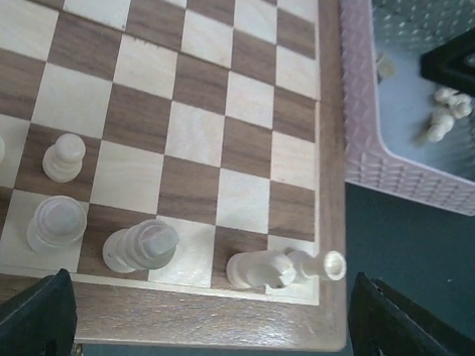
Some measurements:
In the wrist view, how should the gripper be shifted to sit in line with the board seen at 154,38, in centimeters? You'd go 3.2 centimeters left and 4.0 centimeters up.
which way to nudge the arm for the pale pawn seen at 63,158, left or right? Pretty sure it's left.
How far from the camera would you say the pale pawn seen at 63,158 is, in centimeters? It's about 14.6 centimeters away.
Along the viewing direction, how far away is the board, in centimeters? Close to 20.5 centimeters.
